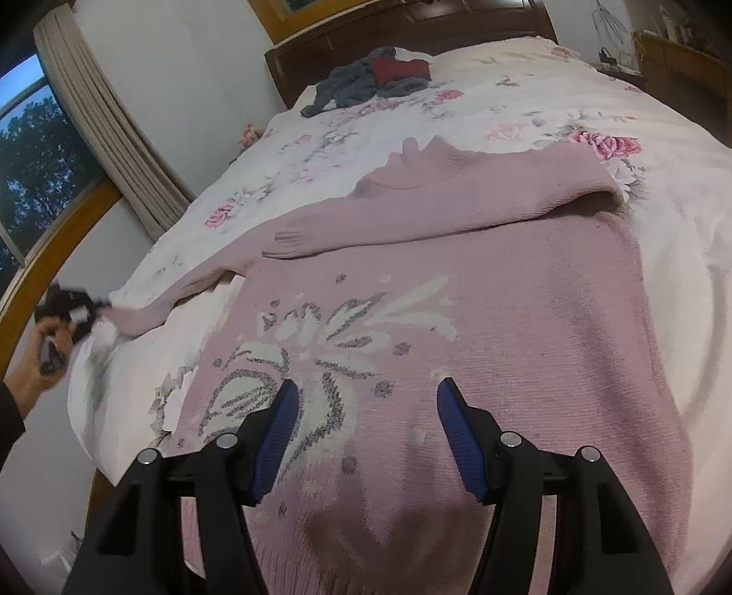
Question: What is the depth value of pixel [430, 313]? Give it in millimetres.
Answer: Its depth is about 204 millimetres.

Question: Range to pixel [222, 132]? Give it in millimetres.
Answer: That's 1576 millimetres.

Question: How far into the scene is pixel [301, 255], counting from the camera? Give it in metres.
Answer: 0.353 metres or so.

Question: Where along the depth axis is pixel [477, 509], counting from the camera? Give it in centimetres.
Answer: The depth is 10.7 centimetres.

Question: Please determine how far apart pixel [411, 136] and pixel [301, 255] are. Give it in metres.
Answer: Just about 0.361 metres.

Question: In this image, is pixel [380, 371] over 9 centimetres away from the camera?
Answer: yes

